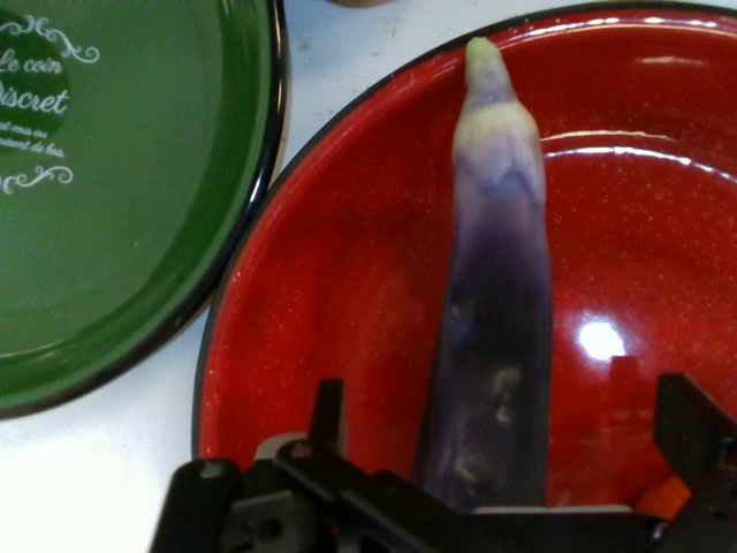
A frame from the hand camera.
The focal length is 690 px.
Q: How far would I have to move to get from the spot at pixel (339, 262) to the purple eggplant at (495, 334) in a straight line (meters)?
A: I get 0.066 m.
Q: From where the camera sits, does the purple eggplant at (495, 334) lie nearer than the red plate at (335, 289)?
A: Yes
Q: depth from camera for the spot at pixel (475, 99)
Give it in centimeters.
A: Looks like 18.8 cm.
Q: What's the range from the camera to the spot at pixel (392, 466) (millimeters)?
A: It's about 232 mm away.
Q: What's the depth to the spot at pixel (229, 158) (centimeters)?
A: Around 22.3 cm.
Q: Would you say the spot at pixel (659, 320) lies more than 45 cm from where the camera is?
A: No
